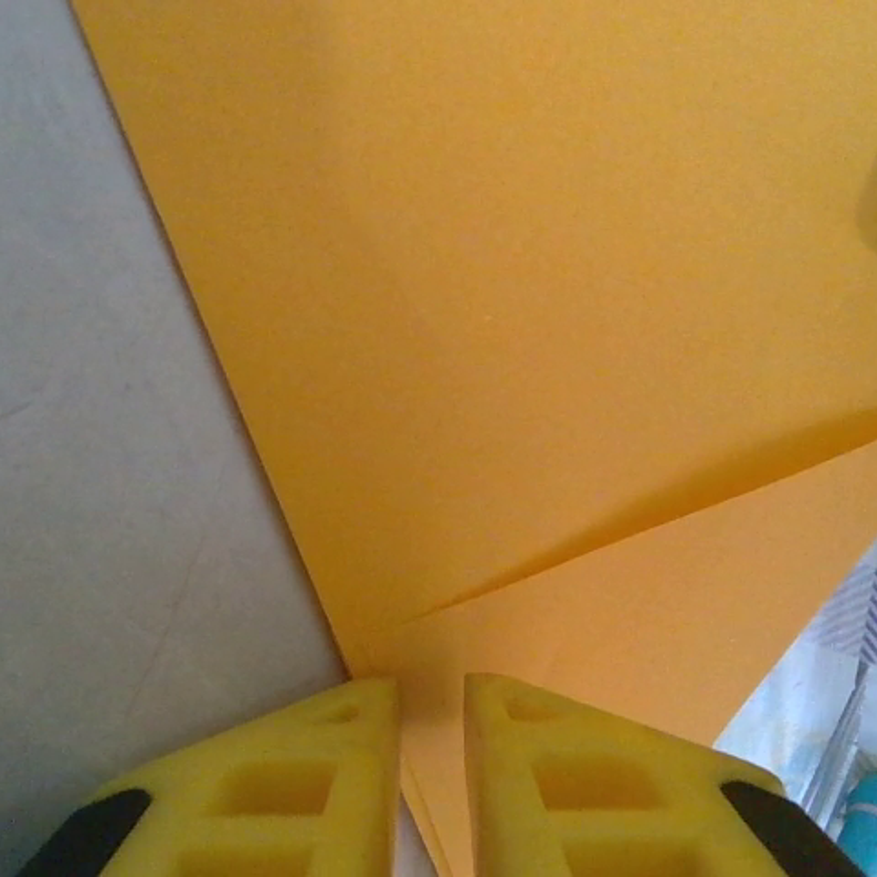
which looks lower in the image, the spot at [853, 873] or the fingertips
the spot at [853, 873]
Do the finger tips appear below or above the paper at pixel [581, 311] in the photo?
below
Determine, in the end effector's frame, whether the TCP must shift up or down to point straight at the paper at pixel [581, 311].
up
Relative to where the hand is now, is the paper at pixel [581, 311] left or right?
right
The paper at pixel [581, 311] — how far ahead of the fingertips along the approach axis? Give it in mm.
about 25 millimetres
